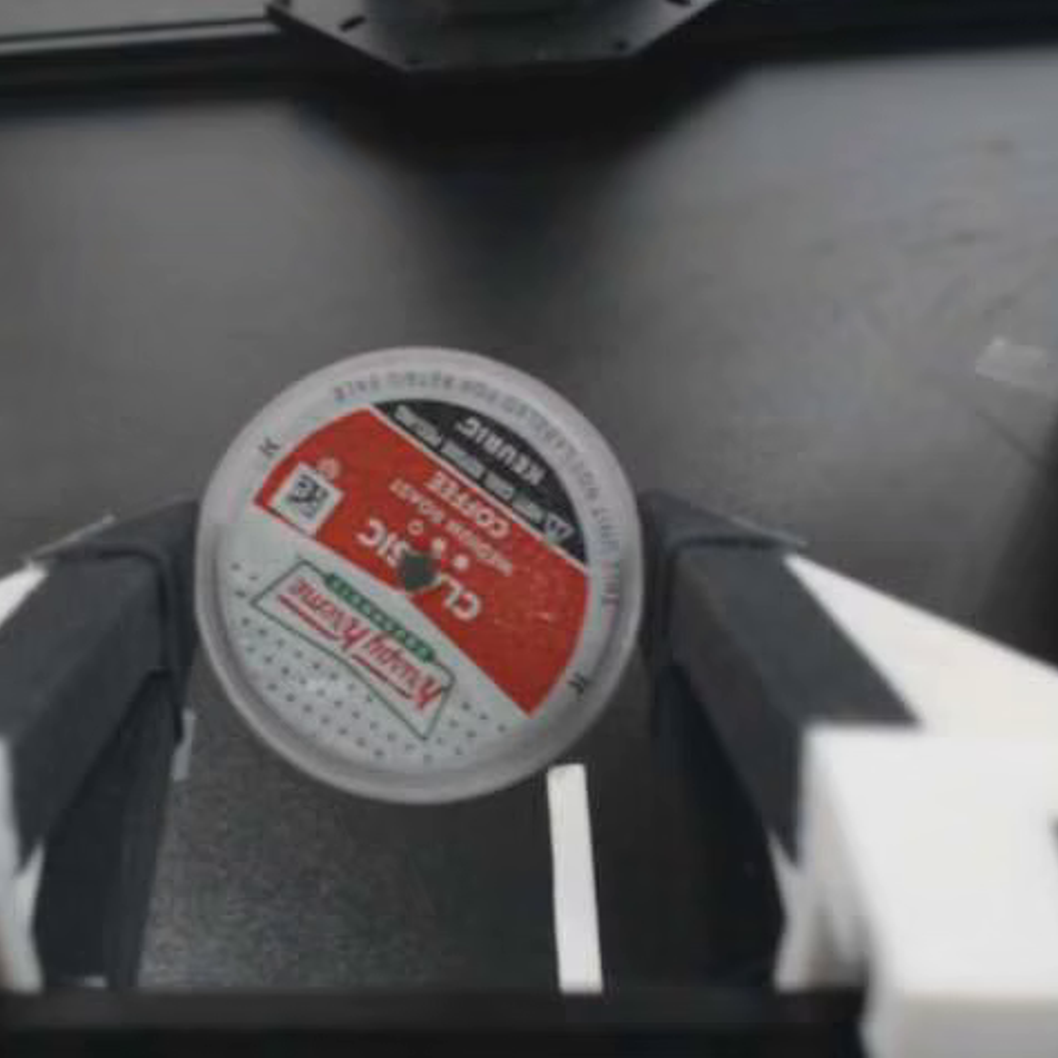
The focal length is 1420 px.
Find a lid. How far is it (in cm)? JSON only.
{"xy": [422, 557], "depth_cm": 12.1}
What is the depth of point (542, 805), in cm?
34.8
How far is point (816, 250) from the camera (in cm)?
48.1
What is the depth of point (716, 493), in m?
0.412
